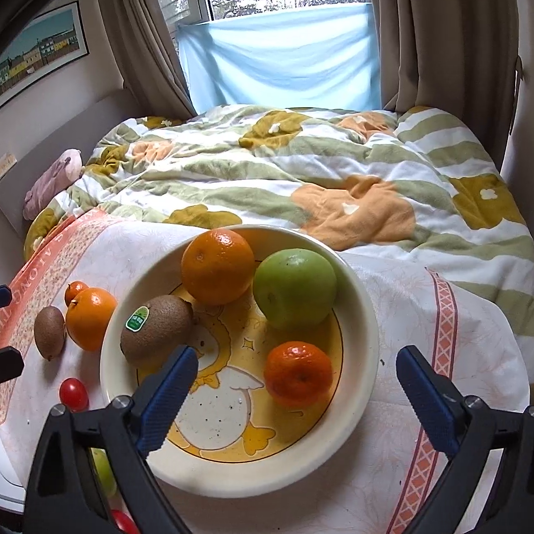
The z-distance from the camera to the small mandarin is 5.0 inches.
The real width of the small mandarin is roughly 1.5 inches.
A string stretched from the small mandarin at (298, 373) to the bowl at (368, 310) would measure 2.2 inches.
